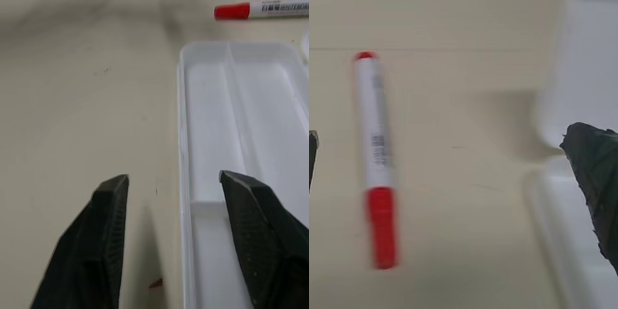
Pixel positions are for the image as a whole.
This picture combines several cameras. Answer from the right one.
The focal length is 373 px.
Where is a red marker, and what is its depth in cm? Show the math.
Pixel: (372, 160)
Edges: (362, 161), (391, 159)
Size in the image = √((391 - 362)² + (161 - 159)²) = 29 px
Real size ≈ 1.6 cm
Distance from the camera = focal length · real size / size in the image = 373 · 1.6 / 29 = 20.6 cm
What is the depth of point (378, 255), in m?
0.168
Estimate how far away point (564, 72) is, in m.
0.195
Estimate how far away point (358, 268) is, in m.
0.162
